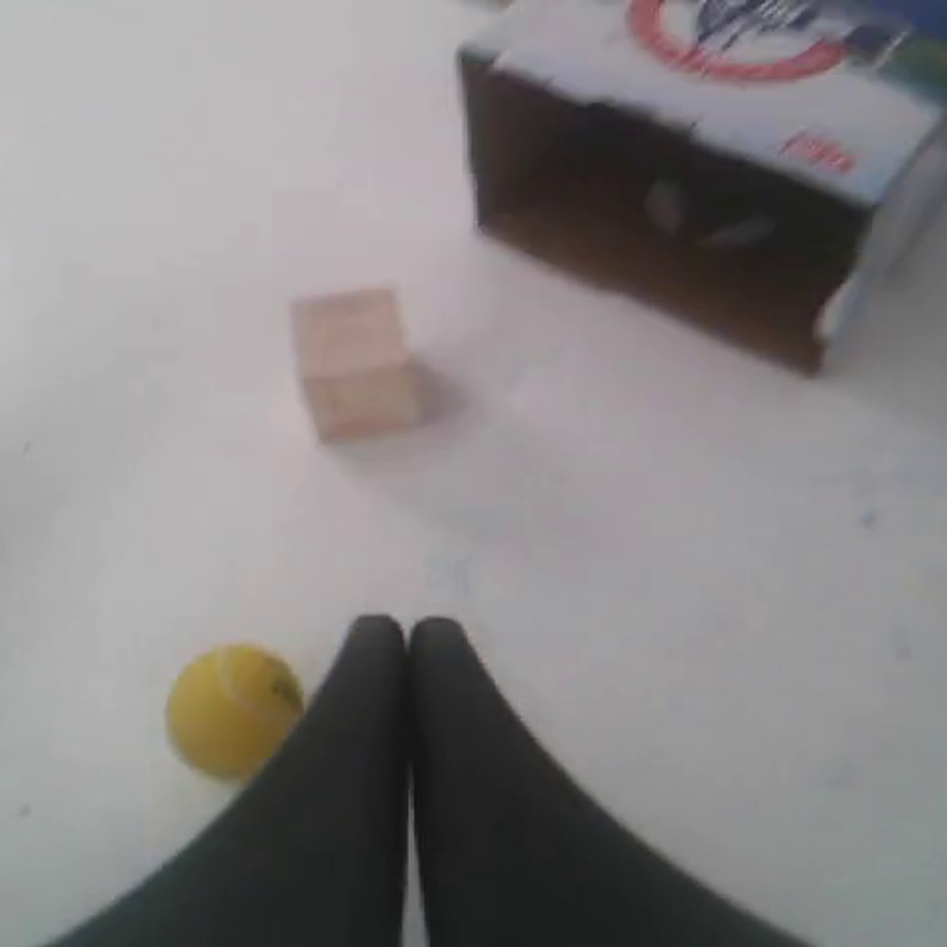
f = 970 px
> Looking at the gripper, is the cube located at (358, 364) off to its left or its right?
left
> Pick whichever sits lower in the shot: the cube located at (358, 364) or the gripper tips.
the gripper tips
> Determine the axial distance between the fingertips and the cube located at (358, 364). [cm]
39.1 cm
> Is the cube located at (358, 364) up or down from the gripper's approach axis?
down
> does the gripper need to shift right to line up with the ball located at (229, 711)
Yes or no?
no
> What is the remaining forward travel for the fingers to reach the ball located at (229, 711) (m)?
0.258 m
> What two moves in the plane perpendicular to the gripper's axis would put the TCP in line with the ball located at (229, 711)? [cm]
left by 7.1 cm, down by 18.9 cm
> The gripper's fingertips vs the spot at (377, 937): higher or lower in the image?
higher
